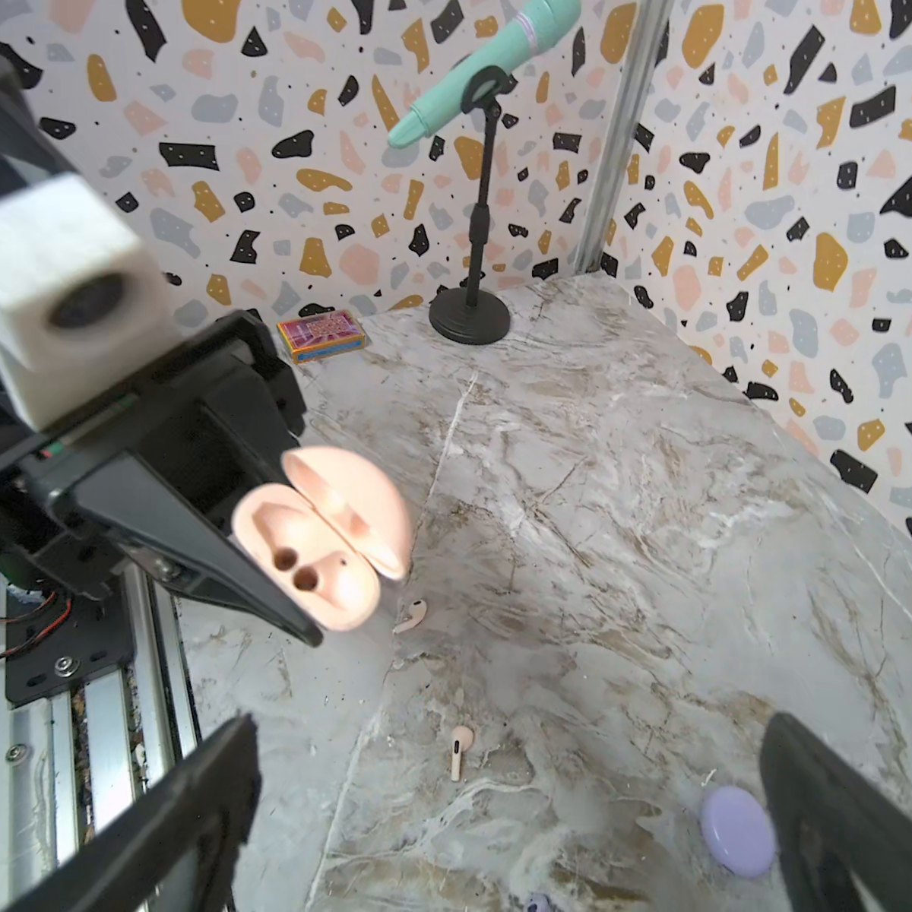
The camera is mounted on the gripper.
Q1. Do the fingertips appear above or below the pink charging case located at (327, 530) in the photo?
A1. below

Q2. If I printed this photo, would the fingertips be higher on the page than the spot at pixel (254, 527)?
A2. no

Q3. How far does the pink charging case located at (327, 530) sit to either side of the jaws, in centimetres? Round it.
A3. 5 centimetres left

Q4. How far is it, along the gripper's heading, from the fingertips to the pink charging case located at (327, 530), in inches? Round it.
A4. 3 inches

